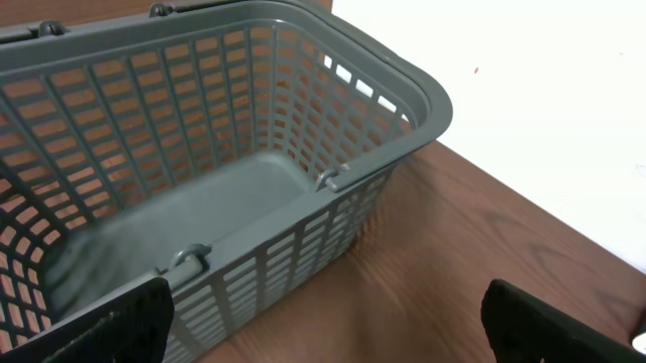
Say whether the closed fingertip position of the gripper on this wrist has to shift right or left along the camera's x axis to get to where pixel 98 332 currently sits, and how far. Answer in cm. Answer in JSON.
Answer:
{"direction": "left", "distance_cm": 4.6}

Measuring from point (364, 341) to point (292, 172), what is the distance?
0.900ft

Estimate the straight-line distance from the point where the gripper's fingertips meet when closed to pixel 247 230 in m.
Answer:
0.11

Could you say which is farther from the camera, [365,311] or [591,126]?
[591,126]

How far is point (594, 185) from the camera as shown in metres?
0.53

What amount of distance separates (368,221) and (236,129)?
25.2 centimetres

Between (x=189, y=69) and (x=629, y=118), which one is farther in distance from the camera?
(x=629, y=118)

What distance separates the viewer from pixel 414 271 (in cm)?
48.5

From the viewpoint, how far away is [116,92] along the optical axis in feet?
1.15

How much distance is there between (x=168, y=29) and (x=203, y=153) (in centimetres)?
18.0

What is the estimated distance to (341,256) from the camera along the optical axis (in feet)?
1.59

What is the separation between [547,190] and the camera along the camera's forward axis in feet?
1.93

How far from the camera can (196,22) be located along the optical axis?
365 mm

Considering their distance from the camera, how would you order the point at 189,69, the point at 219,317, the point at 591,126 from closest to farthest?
the point at 219,317 → the point at 189,69 → the point at 591,126

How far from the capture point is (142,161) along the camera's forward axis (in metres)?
0.42

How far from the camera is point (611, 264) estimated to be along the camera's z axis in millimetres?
541

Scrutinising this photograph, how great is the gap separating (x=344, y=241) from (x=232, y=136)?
236mm

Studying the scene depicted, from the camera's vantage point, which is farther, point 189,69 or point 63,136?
point 189,69

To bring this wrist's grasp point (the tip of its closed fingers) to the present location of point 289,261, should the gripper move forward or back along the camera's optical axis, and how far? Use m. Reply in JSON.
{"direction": "forward", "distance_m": 0.207}

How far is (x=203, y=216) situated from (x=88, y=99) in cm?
20.4

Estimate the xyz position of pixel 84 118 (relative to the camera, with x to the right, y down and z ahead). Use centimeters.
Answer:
(-25.7, -6.8, 34.5)

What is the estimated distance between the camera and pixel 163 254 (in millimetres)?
428

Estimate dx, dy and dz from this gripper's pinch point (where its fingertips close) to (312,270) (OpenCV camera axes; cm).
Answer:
(-1.5, 7.6, 31.3)

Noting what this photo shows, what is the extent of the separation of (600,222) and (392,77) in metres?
0.49

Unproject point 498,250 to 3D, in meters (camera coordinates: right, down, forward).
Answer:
(0.281, 0.111, 0.531)

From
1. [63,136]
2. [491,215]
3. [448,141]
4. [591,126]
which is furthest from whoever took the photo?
[448,141]

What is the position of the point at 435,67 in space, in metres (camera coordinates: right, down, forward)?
(0.210, -0.221, 0.625)
